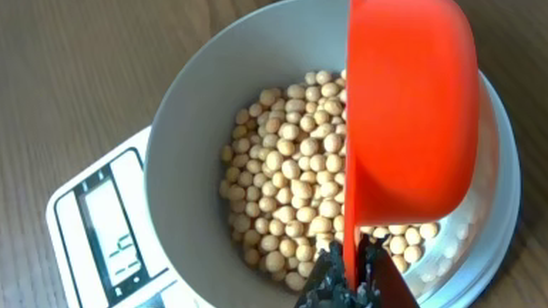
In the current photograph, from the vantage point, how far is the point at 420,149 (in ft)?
0.291

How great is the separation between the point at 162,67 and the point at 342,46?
0.142 metres

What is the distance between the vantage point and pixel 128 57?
302 mm

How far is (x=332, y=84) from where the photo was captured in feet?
0.645

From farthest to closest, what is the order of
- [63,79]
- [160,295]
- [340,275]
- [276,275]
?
[63,79]
[160,295]
[276,275]
[340,275]

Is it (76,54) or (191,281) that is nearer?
(191,281)

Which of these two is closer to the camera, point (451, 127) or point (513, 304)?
point (451, 127)

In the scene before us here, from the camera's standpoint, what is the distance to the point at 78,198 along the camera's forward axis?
25.5 centimetres

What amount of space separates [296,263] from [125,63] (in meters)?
0.185

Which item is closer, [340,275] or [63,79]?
[340,275]

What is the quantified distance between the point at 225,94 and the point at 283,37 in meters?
0.034

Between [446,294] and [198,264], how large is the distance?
9.0cm

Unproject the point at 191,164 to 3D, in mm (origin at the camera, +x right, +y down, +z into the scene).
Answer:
(-31, 4, 189)

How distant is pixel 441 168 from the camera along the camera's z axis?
0.292 feet

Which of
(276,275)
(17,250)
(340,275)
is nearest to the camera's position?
(340,275)

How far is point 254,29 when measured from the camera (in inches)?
7.13

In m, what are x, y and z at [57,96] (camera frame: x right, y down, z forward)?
(-0.133, -0.037, 0.307)

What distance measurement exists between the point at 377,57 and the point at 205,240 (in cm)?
11.1

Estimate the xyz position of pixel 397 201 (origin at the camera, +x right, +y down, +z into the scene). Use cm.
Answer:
(2.5, 1.0, 9.3)

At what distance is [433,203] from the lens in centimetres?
9.3

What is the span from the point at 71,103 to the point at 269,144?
0.165 m

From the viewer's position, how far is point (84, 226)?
0.249 m

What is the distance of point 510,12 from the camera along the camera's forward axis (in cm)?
23.5
